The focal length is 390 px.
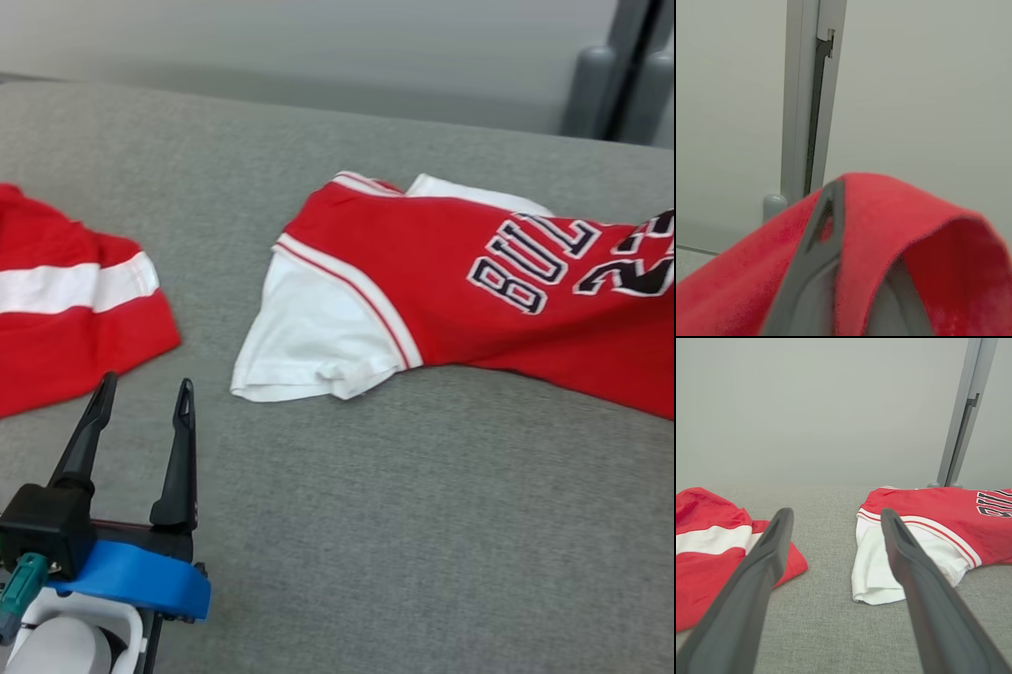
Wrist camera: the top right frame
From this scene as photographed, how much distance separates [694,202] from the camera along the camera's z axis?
62.5 cm

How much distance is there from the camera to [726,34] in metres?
0.483

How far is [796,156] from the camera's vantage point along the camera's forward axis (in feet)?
1.830

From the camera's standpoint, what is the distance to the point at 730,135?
0.554m

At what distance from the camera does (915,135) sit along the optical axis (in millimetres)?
508

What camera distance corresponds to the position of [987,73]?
0.452 meters

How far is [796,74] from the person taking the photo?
1.631ft

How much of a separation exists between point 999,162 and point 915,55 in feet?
0.593

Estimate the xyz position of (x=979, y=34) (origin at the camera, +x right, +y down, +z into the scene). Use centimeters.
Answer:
(15.2, -15.0, 43.3)

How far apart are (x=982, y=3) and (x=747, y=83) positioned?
0.982 ft

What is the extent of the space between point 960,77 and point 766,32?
0.239 meters

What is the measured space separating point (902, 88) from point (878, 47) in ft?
0.187

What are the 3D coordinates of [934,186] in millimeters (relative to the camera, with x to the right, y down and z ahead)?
(126, 25, 541)

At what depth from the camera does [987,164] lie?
511mm

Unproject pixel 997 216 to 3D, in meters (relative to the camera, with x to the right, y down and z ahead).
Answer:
(0.219, 0.069, 0.549)

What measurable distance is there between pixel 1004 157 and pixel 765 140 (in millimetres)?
324

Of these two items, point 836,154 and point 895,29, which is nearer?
point 895,29

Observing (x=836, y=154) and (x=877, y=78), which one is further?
(x=836, y=154)

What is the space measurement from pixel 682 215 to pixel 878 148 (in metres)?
0.347

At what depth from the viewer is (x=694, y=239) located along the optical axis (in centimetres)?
66.4
